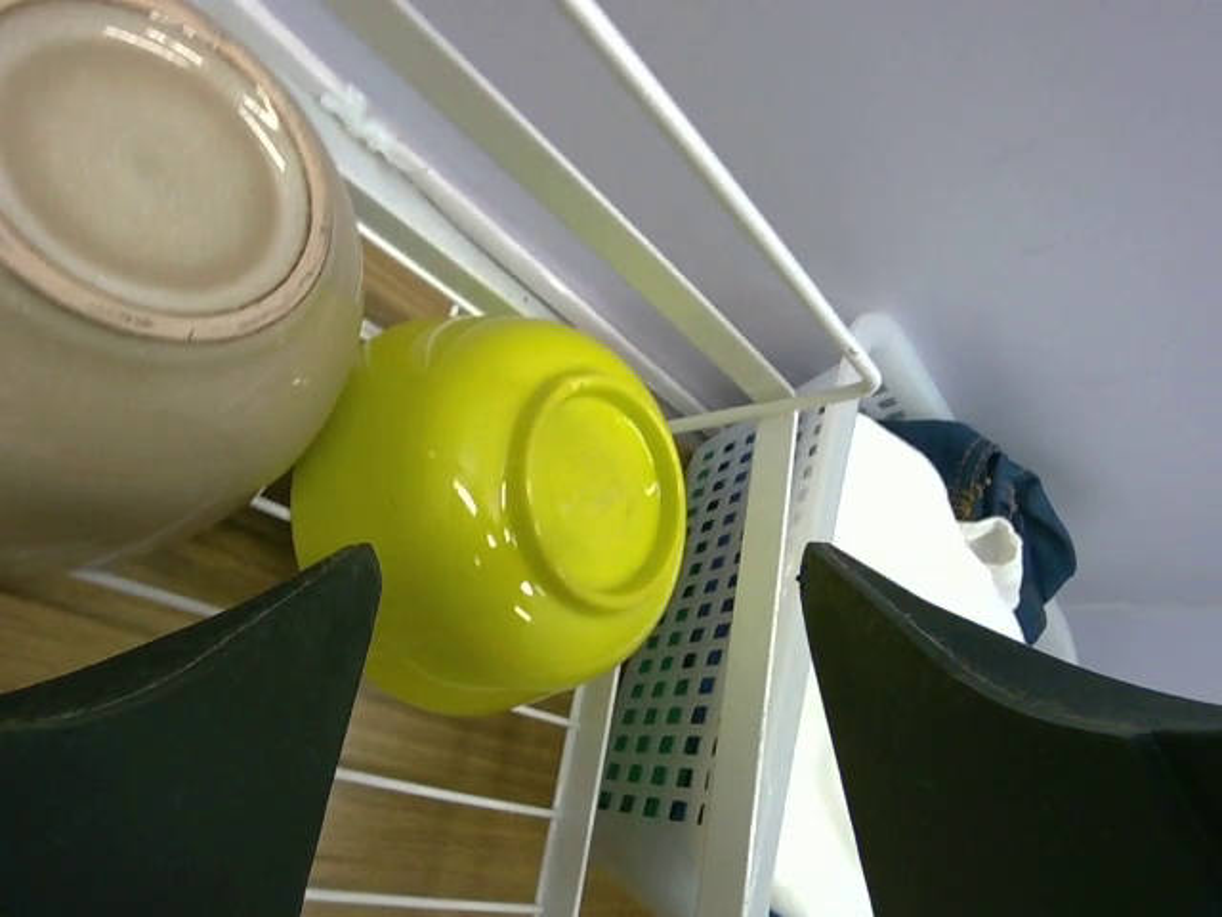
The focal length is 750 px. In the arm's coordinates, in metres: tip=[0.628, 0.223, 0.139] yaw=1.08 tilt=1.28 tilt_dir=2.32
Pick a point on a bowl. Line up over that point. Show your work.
Bowl: pixel (499, 457)
Going straight down, the gripper lands at: (512, 571)
Gap right in the image ≈ -0.005 m
Gap up in the image ≈ 0.024 m
Image right, in the arm's axes = (cos(yaw), sin(yaw)) = (cos(1.08), sin(1.08)) = (0.471, 0.882)
Image up, in the arm's axes = (-sin(yaw), cos(yaw)) = (-0.882, 0.471)
Move = gap right × image right + gap up × image up = -0.005 × (0.471, 0.882) + 0.024 × (-0.882, 0.471) = (-0.024, 0.007) m
Goal = tip + move = (0.628, 0.223) + (-0.024, 0.007) = (0.604, 0.230) m
Distance to move = √((-0.024)² + 0.007²) = 0.025 m
Already lined up (within 0.02 m)? 0.025 ≥ 0.02, so no
